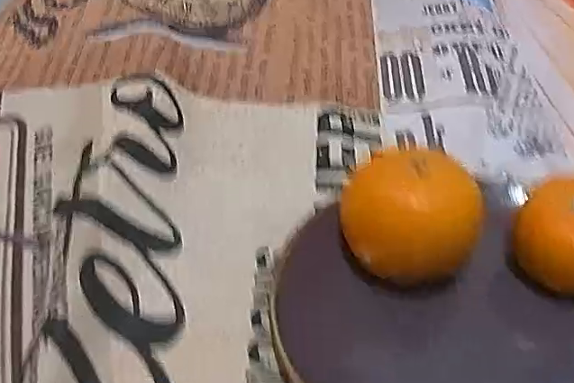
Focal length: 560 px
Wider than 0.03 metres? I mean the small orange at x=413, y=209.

yep

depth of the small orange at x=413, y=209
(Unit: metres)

0.242

